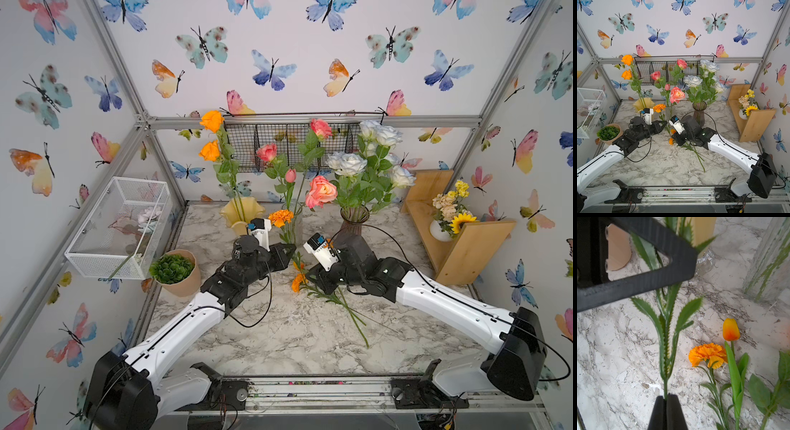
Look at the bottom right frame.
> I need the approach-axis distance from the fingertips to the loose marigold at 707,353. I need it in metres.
Approximately 0.150 metres.
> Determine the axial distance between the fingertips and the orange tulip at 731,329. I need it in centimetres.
Approx. 17.8 centimetres.
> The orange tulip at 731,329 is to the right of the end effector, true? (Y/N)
Y
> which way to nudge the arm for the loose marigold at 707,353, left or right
Right, that's it.
